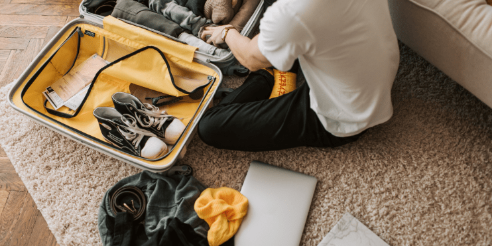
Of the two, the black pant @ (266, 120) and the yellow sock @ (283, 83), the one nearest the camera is the black pant.
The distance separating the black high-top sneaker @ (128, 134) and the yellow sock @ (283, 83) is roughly 0.55 meters.
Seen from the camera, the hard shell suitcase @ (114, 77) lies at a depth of 1.27 meters.
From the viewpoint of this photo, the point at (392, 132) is 1.25 meters away.
